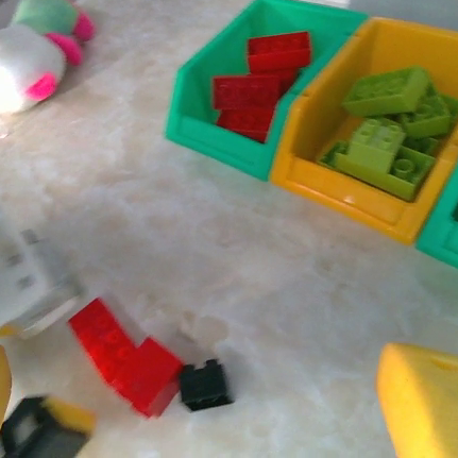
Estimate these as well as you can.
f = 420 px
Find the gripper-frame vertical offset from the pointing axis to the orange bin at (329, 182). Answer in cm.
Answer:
5 cm down.
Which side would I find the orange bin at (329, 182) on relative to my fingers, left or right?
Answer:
Right.
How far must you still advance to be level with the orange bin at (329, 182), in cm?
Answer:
~23 cm.
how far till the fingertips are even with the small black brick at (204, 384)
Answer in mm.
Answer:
~124 mm.
